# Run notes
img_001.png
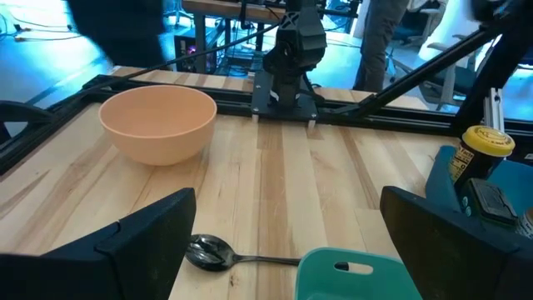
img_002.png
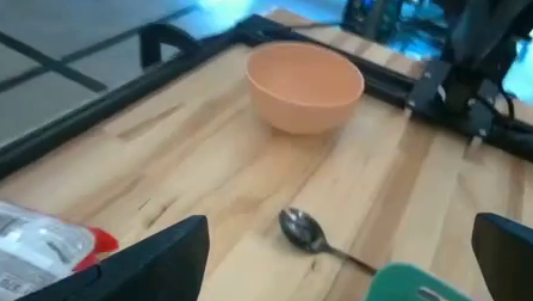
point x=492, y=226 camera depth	3.6 inches
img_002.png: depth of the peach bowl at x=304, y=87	21.4 inches
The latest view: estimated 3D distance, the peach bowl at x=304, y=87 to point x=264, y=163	5.7 inches
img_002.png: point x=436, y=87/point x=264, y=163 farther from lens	point x=436, y=87
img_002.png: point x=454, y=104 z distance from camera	21.0 inches
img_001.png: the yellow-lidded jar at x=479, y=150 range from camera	12.3 inches
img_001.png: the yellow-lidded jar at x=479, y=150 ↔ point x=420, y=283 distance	12.0 inches
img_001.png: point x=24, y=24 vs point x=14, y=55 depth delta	28.1 inches
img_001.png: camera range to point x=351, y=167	16.7 inches
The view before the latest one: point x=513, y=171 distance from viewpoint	14.1 inches
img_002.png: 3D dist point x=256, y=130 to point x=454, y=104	11.3 inches
